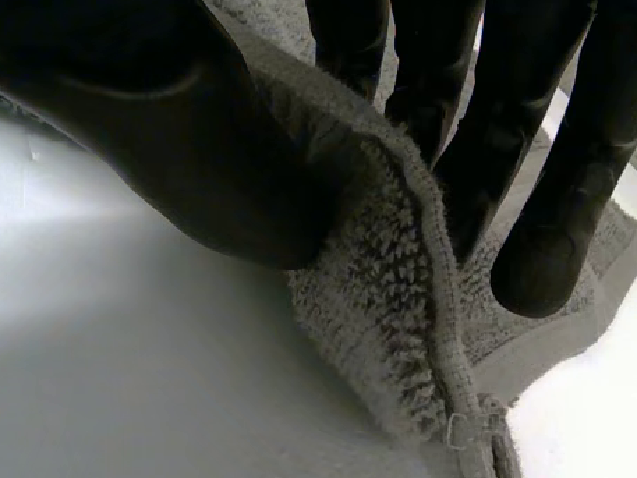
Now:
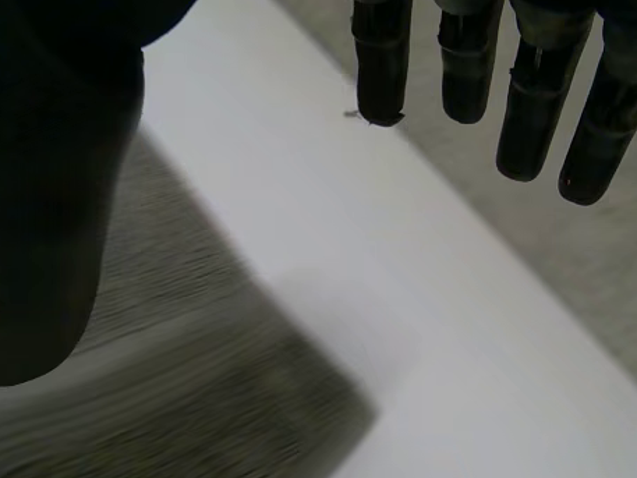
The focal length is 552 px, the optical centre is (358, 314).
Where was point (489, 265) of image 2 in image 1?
out of view
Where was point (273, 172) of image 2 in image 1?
hidden
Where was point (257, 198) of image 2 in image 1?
hidden
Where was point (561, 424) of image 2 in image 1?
out of view
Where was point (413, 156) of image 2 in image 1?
out of view
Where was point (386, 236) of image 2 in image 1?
out of view
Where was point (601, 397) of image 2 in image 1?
out of view
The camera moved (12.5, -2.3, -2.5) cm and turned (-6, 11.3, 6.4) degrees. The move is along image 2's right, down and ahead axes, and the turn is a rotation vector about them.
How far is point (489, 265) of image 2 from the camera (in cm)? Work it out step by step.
In image 1: out of view, so can't triangulate
Depth ≈ 58.0 cm
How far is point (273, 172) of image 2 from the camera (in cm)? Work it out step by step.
In image 1: hidden, so can't triangulate
Depth ≈ 41.6 cm
